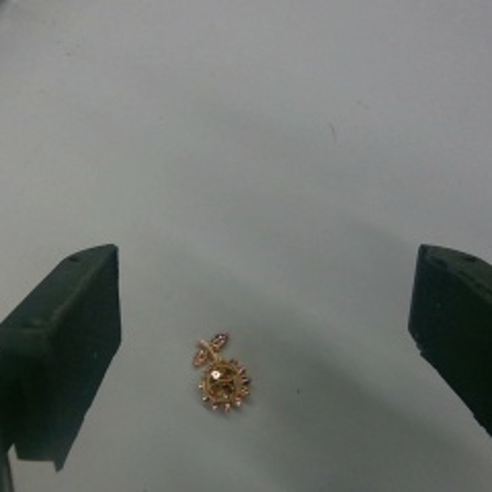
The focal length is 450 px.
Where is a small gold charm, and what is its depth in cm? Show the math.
Location: (224, 384)
Edge pixels: (207, 343), (233, 407)
Span in the image = sqrt((233 - 207)**2 + (407 - 343)**2) = 69 px
Actual span ~ 2.0 cm
Depth = focal length * actual span / span in the image = 450 * 2.0 / 69 = 13.0 cm
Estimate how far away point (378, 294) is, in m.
0.137
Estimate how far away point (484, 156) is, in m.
0.150
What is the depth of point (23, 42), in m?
0.175
